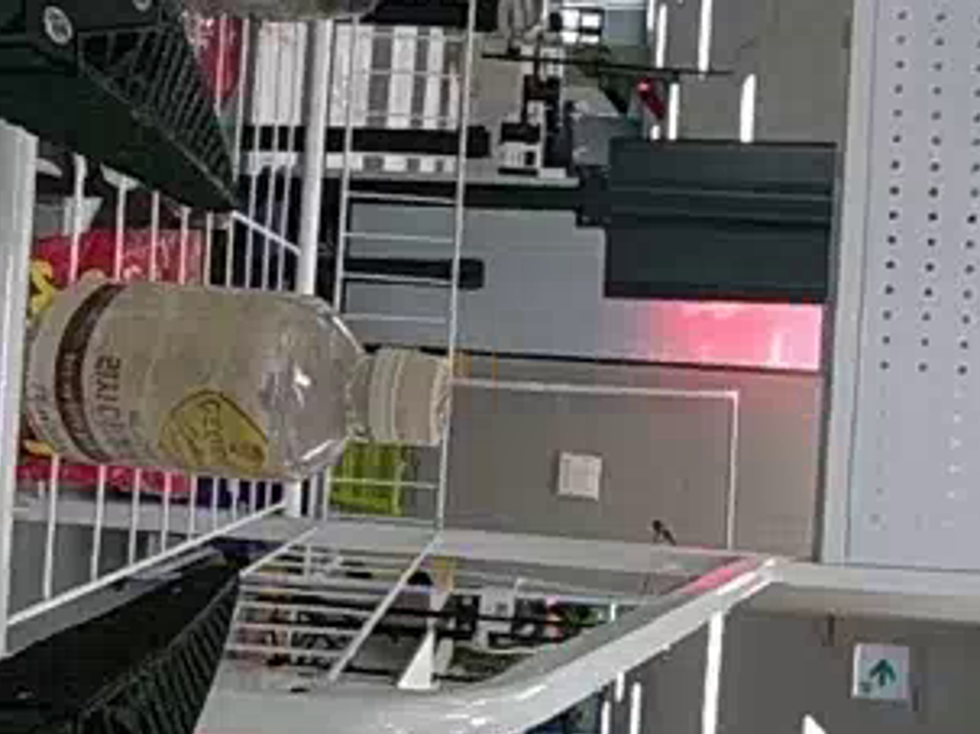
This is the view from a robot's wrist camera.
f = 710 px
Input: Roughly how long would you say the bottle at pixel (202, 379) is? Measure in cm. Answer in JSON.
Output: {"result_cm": 12.4}
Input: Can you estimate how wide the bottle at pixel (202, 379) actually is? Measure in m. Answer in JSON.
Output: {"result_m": 0.057}
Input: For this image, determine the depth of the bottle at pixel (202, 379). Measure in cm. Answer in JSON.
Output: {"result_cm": 20.2}
